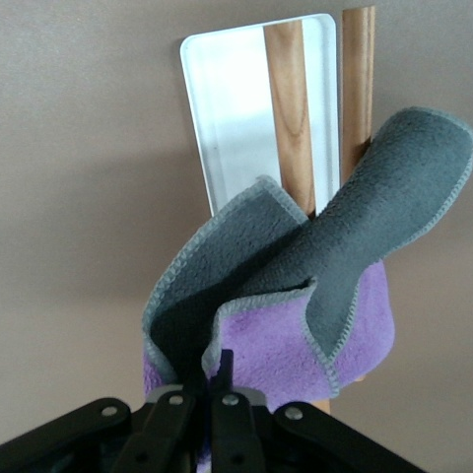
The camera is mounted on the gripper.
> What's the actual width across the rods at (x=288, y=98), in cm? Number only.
1.4
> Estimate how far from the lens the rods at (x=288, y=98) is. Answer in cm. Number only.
14.9
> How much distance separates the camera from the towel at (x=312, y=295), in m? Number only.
0.169
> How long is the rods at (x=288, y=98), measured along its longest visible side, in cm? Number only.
7.0
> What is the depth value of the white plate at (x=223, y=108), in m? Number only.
0.266
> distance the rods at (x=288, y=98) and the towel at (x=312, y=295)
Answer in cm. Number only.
8.4
